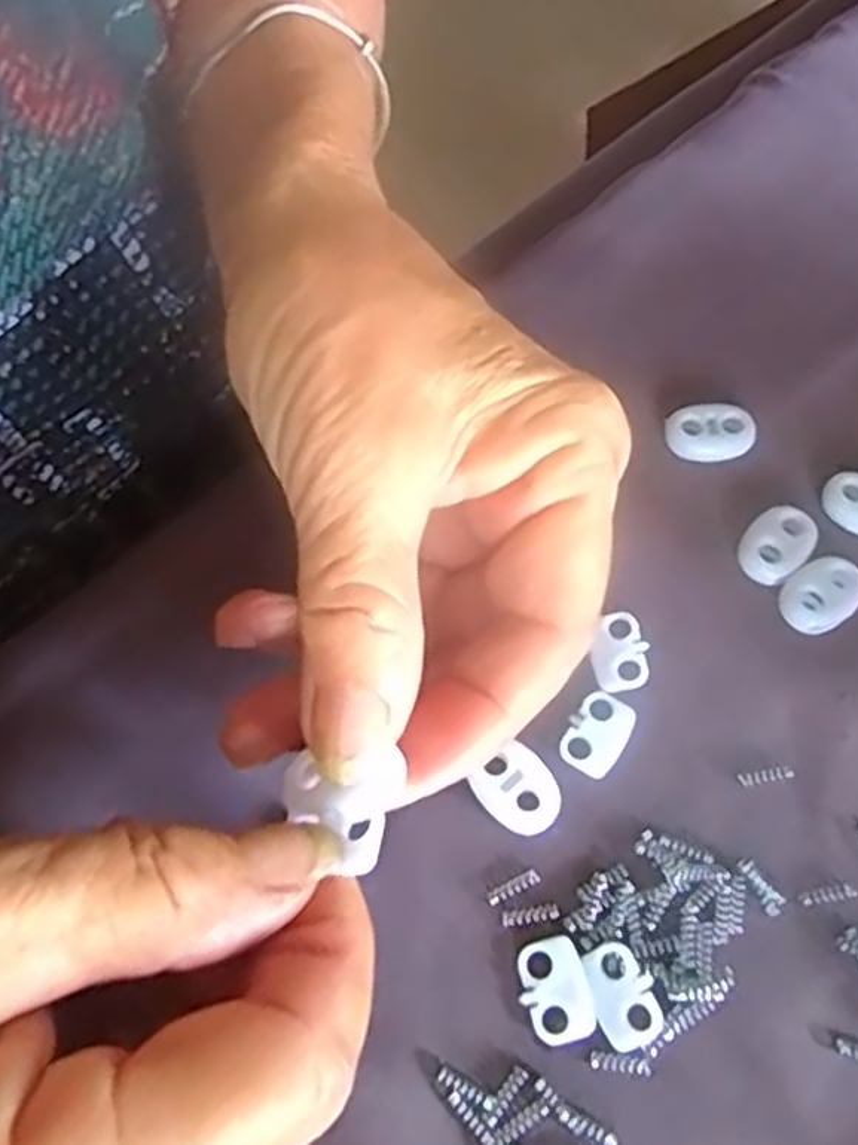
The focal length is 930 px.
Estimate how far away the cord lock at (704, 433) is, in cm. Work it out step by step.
Edge pixels: (663, 433), (756, 433)
Real size ≈ 2.4 cm
Apparent size = 756 − 663 = 93 px
Distance = focal length × real size ÷ apparent size = 930 × 2.4 ÷ 93 = 24.0 cm
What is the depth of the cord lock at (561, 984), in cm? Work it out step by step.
Edge pixels: (538, 940), (571, 1044)
Real size ≈ 2.1 cm
Apparent size = √((571 − 538)² + (1044 − 940)²) = 109 px
Distance = focal length × real size ÷ apparent size = 930 × 2.1 ÷ 109 = 17.9 cm
